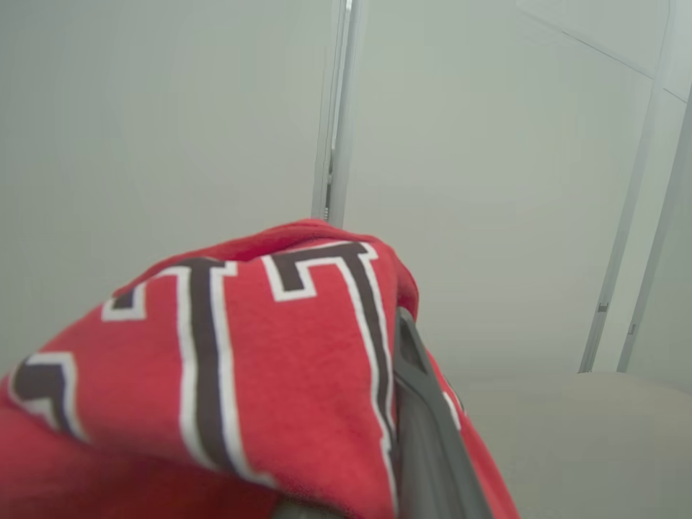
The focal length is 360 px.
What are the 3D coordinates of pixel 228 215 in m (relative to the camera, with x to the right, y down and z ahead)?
(-0.232, -0.086, 0.720)

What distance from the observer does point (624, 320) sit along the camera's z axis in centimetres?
95.4

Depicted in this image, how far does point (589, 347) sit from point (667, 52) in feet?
2.915

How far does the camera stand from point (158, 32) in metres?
0.601

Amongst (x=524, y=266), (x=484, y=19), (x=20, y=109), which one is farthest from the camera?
(x=524, y=266)

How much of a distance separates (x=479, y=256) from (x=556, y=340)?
0.447 meters

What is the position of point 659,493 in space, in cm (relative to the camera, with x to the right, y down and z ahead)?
(39.0, 29.3, 39.3)

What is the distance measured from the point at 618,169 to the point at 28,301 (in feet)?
4.701

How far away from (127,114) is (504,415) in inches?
31.30

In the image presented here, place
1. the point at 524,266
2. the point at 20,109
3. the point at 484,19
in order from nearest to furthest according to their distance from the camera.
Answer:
the point at 20,109 → the point at 484,19 → the point at 524,266

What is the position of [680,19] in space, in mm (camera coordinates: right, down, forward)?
(882, -636, 818)

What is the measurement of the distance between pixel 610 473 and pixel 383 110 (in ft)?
2.392

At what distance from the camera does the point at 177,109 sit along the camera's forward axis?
644mm

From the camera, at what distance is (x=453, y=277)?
917mm

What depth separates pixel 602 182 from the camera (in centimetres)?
97.2

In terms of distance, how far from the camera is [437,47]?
0.743 m

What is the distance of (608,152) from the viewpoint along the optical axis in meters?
0.952

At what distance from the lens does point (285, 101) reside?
0.702m

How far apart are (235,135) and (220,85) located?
89 millimetres

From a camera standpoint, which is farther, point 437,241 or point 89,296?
point 437,241

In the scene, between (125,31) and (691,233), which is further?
(691,233)

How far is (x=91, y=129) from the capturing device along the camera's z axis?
1.982 ft

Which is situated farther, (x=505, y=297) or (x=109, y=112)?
(x=505, y=297)
